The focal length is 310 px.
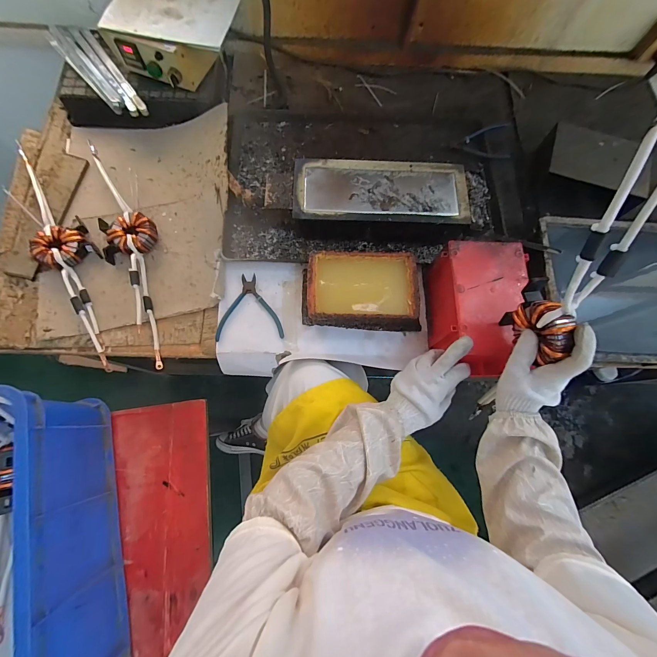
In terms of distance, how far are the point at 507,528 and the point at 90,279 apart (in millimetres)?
845

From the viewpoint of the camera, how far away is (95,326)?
615mm

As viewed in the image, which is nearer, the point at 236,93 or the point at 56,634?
the point at 56,634

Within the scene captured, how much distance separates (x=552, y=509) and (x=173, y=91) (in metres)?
1.046

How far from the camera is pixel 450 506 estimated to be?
1.616 feet

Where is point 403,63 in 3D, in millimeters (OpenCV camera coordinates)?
(206, -726, 844)

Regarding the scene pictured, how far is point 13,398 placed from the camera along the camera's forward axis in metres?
0.432

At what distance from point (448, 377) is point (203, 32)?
2.698 ft

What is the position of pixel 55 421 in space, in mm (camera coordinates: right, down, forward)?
(-460, 157, 518)

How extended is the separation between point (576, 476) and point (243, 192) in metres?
1.708

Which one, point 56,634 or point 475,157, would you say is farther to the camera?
point 475,157

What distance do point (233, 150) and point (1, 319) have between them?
58.9cm

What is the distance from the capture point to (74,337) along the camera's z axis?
0.610 meters

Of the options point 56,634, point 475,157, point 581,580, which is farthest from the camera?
point 475,157

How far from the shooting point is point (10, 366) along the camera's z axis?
1.322 meters

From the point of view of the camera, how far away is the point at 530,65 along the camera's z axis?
33.69 inches

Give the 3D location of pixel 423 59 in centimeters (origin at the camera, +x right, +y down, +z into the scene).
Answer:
(25.8, -73.3, 83.8)

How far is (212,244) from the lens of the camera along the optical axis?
664mm

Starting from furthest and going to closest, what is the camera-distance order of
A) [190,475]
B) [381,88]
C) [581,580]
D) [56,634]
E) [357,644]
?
[381,88]
[190,475]
[56,634]
[581,580]
[357,644]

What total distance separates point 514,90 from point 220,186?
83.5cm

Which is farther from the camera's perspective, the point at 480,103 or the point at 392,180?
the point at 480,103

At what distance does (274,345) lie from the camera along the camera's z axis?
587mm

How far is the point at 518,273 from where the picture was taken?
52.2 centimetres
